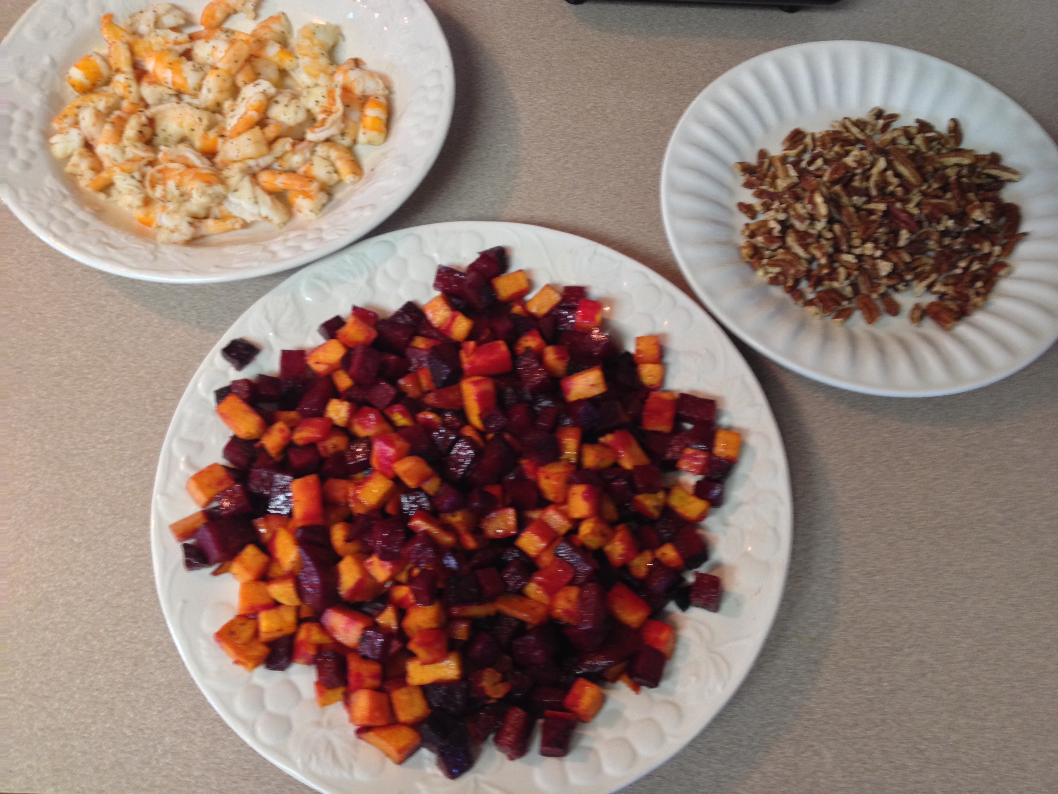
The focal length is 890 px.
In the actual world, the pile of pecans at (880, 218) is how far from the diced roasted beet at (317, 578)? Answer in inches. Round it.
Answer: 13
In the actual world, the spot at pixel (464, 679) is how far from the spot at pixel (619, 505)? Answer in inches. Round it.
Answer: 4
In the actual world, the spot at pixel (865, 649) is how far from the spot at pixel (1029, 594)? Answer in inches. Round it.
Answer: 3
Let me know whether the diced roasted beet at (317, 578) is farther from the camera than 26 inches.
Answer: no
